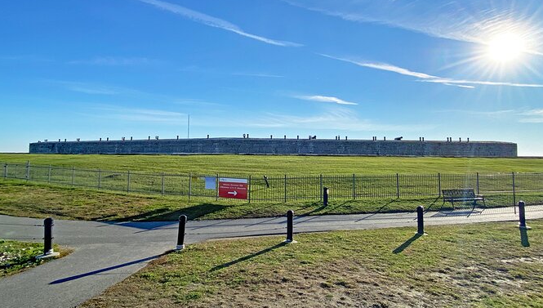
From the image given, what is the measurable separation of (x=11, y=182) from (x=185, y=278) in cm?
2212

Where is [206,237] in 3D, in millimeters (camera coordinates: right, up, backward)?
(-2156, -2750, -10286)

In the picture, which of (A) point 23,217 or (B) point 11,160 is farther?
(B) point 11,160

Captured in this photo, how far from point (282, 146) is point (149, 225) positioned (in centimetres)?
5131

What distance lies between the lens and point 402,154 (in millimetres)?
65390

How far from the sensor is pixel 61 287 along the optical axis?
19.5 feet

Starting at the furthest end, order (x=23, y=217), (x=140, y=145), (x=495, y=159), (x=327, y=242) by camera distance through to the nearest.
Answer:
1. (x=140, y=145)
2. (x=495, y=159)
3. (x=23, y=217)
4. (x=327, y=242)

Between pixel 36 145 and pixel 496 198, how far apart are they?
9392 cm

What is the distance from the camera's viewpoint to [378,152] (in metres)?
65.6

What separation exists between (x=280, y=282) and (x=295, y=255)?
184 cm

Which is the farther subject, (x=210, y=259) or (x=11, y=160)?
(x=11, y=160)

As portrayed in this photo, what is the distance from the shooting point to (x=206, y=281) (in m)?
6.13

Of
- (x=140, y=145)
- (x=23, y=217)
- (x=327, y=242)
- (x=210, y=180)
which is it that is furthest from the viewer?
(x=140, y=145)

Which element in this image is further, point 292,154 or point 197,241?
point 292,154

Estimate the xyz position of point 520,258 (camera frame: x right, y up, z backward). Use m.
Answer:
(6.01, -2.52, -7.60)

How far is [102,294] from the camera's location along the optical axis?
5619 mm

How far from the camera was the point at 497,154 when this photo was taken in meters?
71.5

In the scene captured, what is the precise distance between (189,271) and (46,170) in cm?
2812

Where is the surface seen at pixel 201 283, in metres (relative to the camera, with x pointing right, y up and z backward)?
(-1.35, -2.50, -6.01)

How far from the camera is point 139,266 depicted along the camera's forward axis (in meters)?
7.21

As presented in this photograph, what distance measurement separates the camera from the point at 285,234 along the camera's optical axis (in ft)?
34.4

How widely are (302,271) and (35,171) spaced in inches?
1184

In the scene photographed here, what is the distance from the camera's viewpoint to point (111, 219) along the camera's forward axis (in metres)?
12.9
